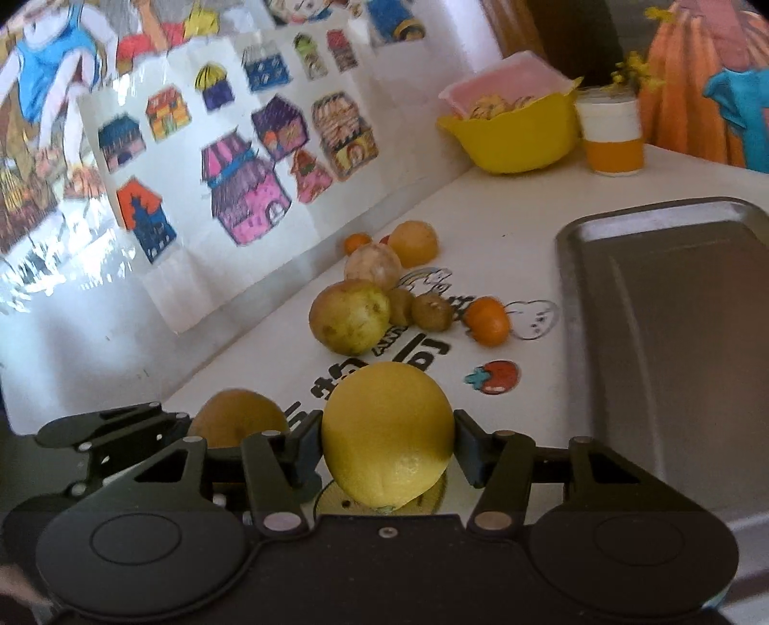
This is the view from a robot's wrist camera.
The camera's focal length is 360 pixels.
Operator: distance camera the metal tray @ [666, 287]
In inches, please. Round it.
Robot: 7 inches
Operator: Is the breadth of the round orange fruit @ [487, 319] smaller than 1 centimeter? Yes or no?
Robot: No
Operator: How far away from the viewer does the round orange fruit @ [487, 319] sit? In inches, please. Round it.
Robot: 8 inches
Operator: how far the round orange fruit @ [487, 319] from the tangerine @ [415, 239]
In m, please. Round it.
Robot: 0.14 meters
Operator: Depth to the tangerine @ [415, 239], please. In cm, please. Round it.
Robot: 32 centimeters
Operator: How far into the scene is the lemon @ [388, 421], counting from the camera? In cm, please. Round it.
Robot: 11 centimeters
